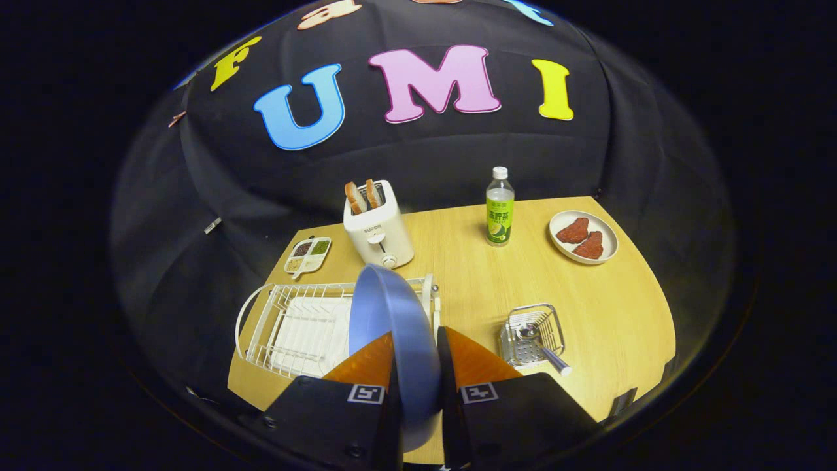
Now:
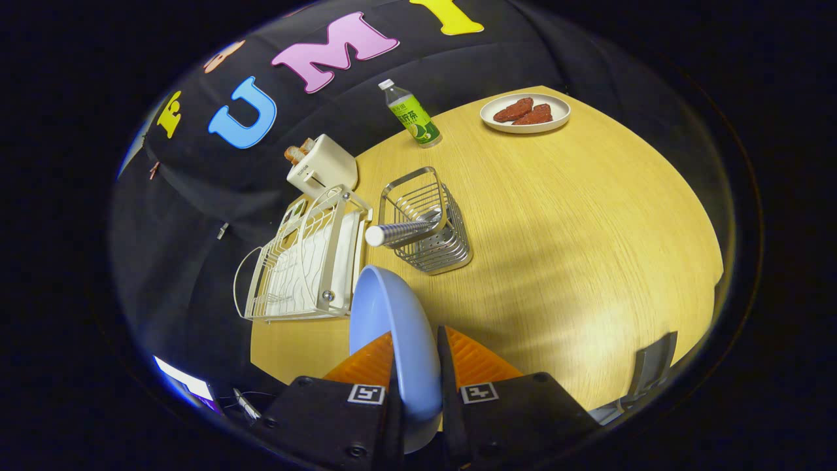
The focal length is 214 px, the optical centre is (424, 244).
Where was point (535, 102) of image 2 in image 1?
[590, 226]
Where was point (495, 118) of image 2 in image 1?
[559, 235]
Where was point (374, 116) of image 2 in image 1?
[439, 179]
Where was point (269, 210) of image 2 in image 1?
[270, 225]
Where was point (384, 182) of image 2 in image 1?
[447, 269]
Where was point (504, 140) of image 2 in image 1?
[564, 264]
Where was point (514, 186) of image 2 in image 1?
[570, 314]
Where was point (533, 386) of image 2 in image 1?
on the gripper
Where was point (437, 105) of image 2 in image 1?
hidden
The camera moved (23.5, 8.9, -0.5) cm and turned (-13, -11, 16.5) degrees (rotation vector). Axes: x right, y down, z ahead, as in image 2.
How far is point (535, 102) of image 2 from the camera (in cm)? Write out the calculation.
Same point in image 1: (590, 226)
Lens distortion: too large to triangulate
Depth ≈ 34.4 cm
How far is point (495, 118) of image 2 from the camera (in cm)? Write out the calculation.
Same point in image 1: (559, 235)
Lens distortion: too large to triangulate
Depth ≈ 37.0 cm
